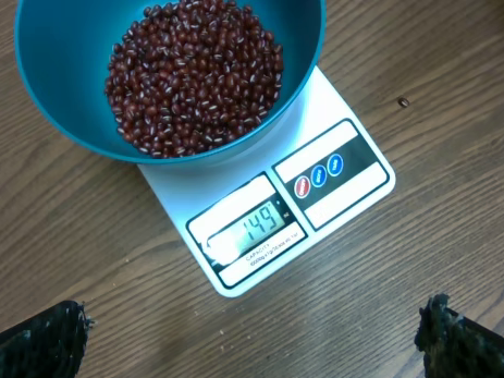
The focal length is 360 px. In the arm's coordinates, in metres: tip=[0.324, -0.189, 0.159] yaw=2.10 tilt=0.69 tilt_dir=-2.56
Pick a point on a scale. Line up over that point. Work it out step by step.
Scale: at (255, 206)
Where the gripper would land: (265, 296)
Offset right in the image ≈ -0.007 m
Offset up in the image ≈ 0.062 m
Image right, in the arm's axes = (cos(yaw), sin(yaw)) = (cos(2.10), sin(2.10)) = (-0.505, 0.863)
Image up, in the arm's axes = (-sin(yaw), cos(yaw)) = (-0.863, -0.505)
Move = offset right × image right + offset up × image up = -0.007 × (-0.505, 0.863) + 0.062 × (-0.863, -0.505) = (-0.050, -0.037) m
Goal = tip + move = (0.324, -0.189) + (-0.050, -0.037) = (0.274, -0.226) m
Length of the move = √((-0.050)² + (-0.037)²) = 0.062 m
Already lined up (within 0.02 m)? 0.062 ≥ 0.02, so no
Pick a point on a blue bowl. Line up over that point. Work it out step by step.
Blue bowl: at (69, 31)
Where the gripper would land: (265, 296)
Offset right in the image ≈ -0.121 m
Offset up in the image ≈ 0.159 m
Image right, in the arm's axes = (cos(yaw), sin(yaw)) = (cos(2.10), sin(2.10)) = (-0.505, 0.863)
Image up, in the arm's axes = (-sin(yaw), cos(yaw)) = (-0.863, -0.505)
Move = offset right × image right + offset up × image up = -0.121 × (-0.505, 0.863) + 0.159 × (-0.863, -0.505) = (-0.076, -0.185) m
Goal = tip + move = (0.324, -0.189) + (-0.076, -0.185) = (0.248, -0.374) m
Length of the move = √((-0.076)² + (-0.185)²) = 0.200 m
Already lined up (within 0.02 m)? 0.200 ≥ 0.02, so no
